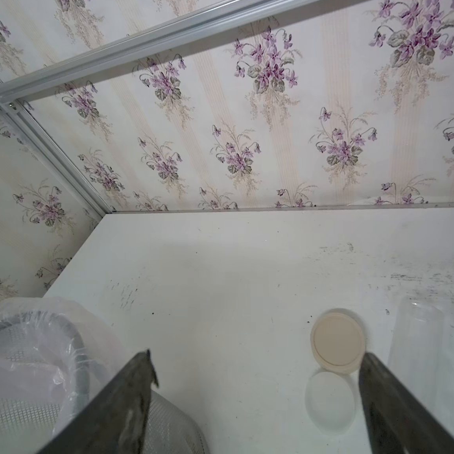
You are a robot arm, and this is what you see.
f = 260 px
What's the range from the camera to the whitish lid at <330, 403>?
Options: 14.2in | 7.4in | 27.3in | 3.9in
14.2in
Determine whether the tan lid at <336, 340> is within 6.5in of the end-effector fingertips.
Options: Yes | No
No
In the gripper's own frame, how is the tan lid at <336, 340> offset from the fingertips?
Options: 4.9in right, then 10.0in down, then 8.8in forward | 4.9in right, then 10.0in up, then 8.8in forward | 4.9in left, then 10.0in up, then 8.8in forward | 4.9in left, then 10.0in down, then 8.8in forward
4.9in right, then 10.0in down, then 8.8in forward
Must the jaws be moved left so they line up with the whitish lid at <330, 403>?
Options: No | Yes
No
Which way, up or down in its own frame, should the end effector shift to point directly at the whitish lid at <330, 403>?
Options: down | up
down
